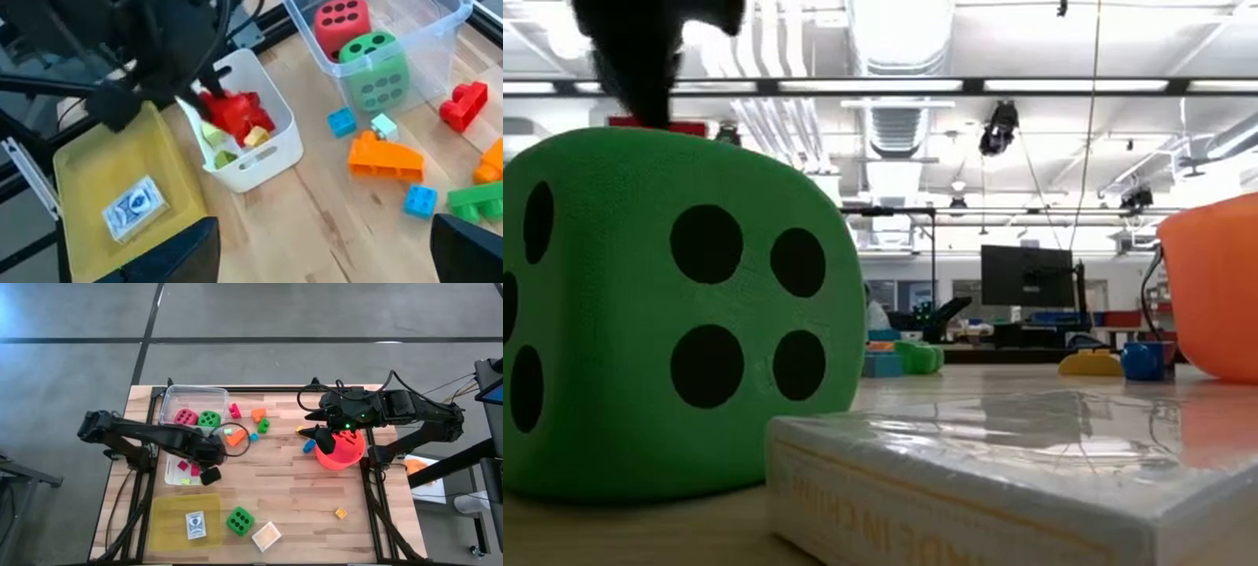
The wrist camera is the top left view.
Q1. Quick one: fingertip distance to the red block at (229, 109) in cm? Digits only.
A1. 36.8

